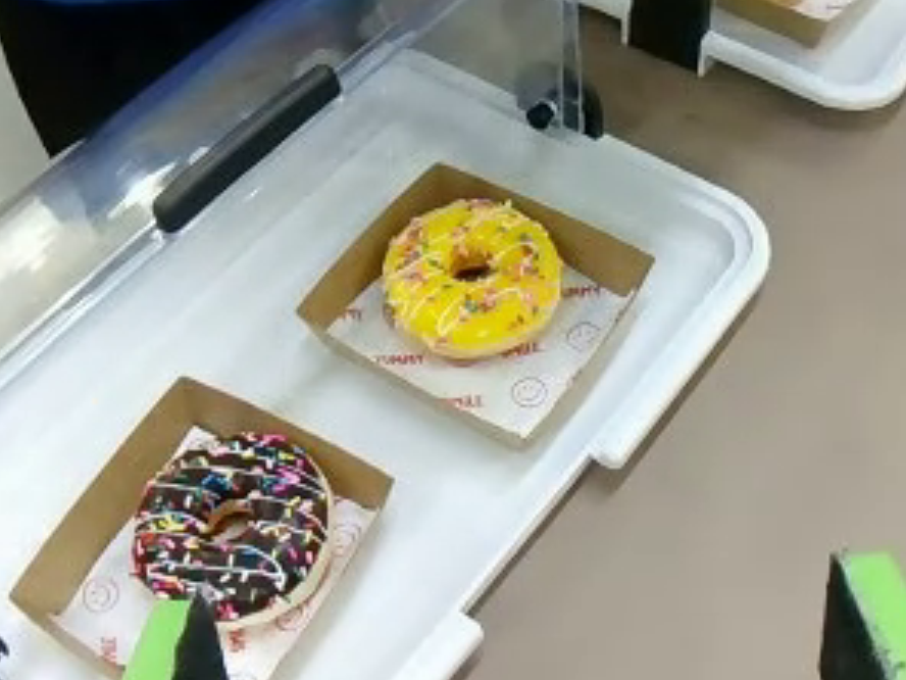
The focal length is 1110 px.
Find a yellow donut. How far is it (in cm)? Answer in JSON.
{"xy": [472, 274], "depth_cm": 58.4}
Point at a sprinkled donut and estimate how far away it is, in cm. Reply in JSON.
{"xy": [228, 534], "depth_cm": 47.3}
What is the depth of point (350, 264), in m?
0.581
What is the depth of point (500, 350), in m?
0.554
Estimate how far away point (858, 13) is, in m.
0.737
